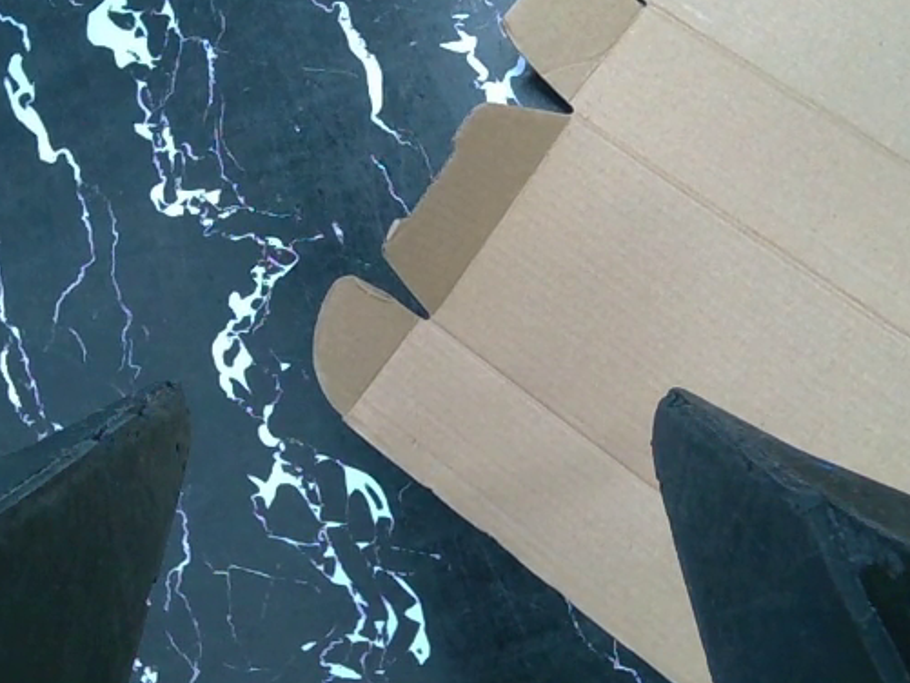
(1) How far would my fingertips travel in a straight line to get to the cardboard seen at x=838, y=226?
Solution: 7.4 in
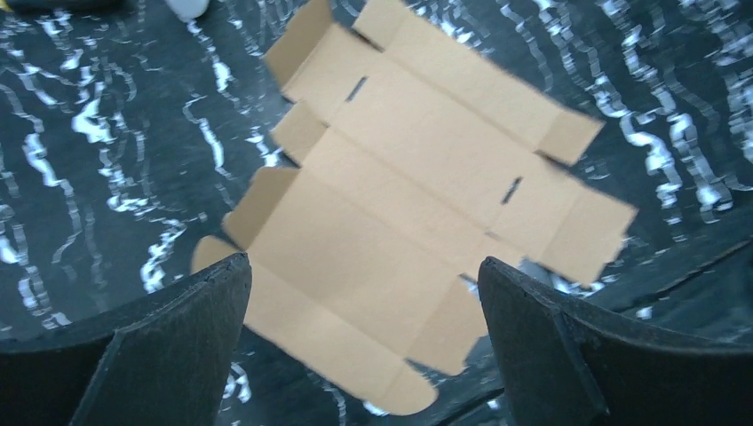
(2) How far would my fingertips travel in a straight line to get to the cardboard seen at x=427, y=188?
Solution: 8.7 in
